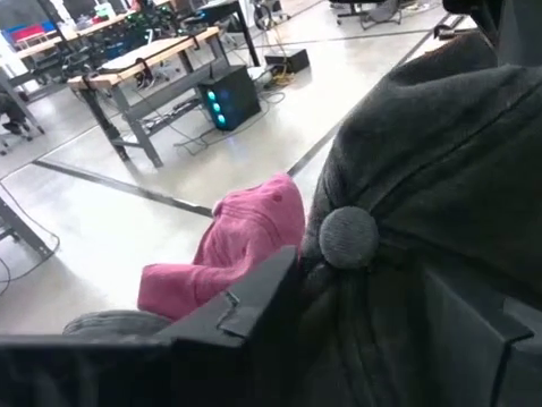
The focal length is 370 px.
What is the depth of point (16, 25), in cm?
417.6
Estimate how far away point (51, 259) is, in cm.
267.3
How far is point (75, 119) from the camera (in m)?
4.989
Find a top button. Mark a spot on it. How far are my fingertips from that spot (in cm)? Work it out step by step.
Where the fingertips would meet: pixel (352, 270), depth ~ 11.0 cm
Top button: pixel (348, 235), depth ~ 9.8 cm
Ahead = object depth - fingertip depth = 9.8 - 11.0 = -1.2 cm
Right of the fingertips ~ -0.2 cm
Down from the fingertips ~ -1.1 cm
Total distance = sqrt(ahead**2 + right**2 + down**2) = sqrt((-1.2)**2 + (-0.2)**2 + (-1.1)**2) = 1.6 cm
